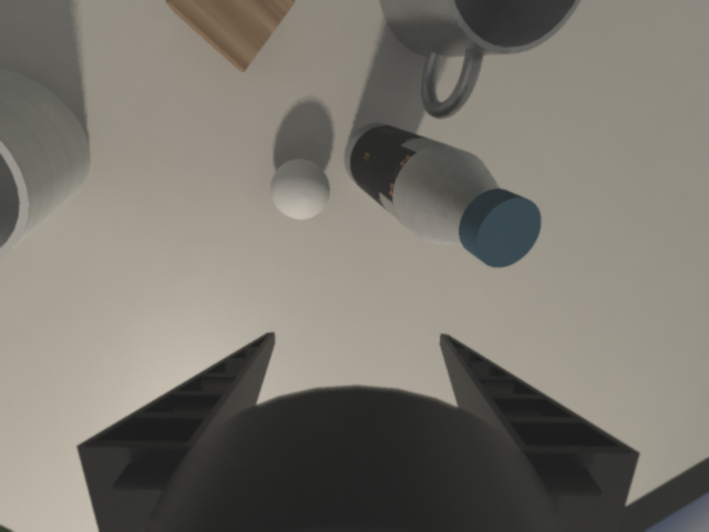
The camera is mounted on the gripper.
Q1. How far from the camera would you say the bottle at (442,194) is? Reply in plain English.
A1. From the viewpoint of this photo, the bottle at (442,194) is 16.9 centimeters away.

Q2. Which would the camera see as farther away: the ball at (300,188) or the block at (233,24)? Reply in plain English.
A2. As for the ball at (300,188) and the block at (233,24), the farther away is the ball.

Q3. depth check: the point at (267,180) vs the point at (21,514), which is farther
Reply in plain English.
A3. Measured from the camera, the farther of the point at (267,180) and the point at (21,514) is the point at (21,514).

Q4. What depth would a depth sensor at the camera report for the point at (430,307)? Reply in plain English.
A4. The camera is separated from the point at (430,307) by 36.8 centimeters.

Q5. Which is nearer to us in this shot, the point at (264,87) or the point at (505,314)? Reply in plain English.
A5. Between the point at (264,87) and the point at (505,314), the one closer to the camera is the point at (264,87).

